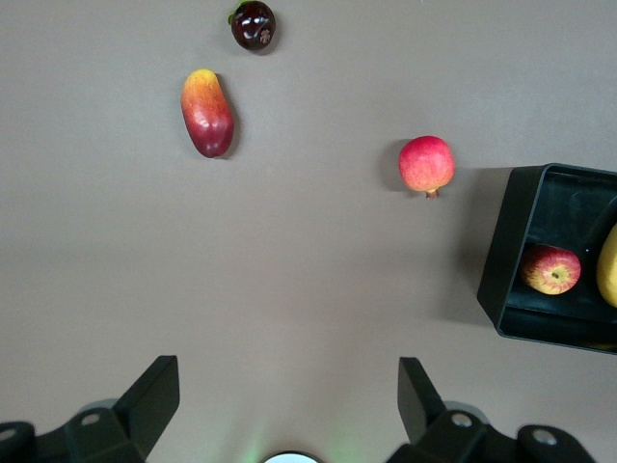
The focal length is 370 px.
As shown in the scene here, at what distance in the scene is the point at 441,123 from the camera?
0.551 meters

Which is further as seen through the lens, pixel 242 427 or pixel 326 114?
pixel 242 427

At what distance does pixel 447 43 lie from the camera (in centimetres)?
52.5

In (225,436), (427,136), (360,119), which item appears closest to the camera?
(427,136)

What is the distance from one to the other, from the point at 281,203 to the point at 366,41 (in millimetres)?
265

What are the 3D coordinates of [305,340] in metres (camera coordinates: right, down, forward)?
(-0.011, 0.181, 0.647)

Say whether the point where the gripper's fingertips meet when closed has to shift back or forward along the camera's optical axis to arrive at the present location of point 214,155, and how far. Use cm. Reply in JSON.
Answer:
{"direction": "forward", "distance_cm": 37.9}

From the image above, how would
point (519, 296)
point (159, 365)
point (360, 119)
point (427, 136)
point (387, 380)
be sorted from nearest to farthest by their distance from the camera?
1. point (159, 365)
2. point (427, 136)
3. point (360, 119)
4. point (519, 296)
5. point (387, 380)

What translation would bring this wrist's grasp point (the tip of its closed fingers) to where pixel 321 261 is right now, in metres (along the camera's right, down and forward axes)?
(0.027, -0.019, 0.448)

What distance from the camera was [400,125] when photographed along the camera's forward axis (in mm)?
555

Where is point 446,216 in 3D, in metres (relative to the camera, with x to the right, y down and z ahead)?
(0.212, -0.030, 0.585)

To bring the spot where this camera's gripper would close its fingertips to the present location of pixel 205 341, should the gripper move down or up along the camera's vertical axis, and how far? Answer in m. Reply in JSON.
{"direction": "down", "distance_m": 0.125}

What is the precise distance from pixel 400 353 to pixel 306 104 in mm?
439

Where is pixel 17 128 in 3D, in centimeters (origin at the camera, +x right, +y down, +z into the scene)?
(-46.4, -16.9, 58.6)

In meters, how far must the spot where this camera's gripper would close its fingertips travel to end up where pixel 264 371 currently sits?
0.538

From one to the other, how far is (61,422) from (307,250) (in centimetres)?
59.2

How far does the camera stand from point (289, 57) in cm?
54.1

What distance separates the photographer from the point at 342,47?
1.750 feet

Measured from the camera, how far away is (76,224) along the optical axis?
2.031 feet

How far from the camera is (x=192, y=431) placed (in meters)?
0.704

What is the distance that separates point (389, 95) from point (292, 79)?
0.145m

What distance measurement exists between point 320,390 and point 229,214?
1.150 ft

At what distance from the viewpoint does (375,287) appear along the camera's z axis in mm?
618

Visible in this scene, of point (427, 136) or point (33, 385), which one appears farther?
point (33, 385)

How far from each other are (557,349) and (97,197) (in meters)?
0.809

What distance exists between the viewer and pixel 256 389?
26.56 inches
